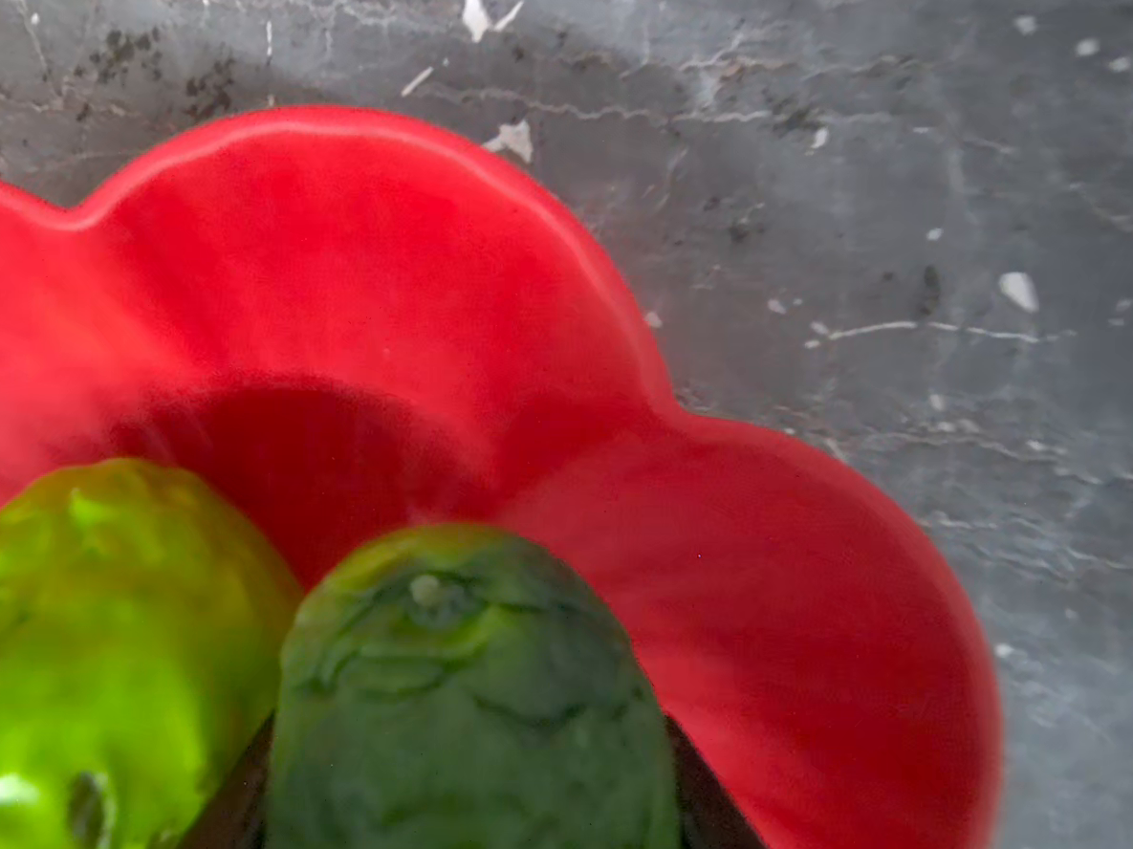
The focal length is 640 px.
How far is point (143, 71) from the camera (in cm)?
13.6
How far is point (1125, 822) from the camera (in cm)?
14.9
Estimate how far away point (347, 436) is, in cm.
13.1
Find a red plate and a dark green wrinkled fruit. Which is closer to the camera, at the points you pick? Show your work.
Red plate: pixel (318, 313), depth: about 11.2 cm
Dark green wrinkled fruit: pixel (471, 811), depth: about 6.2 cm
Compare the depths: 6.2 < 11.2
Closer: dark green wrinkled fruit
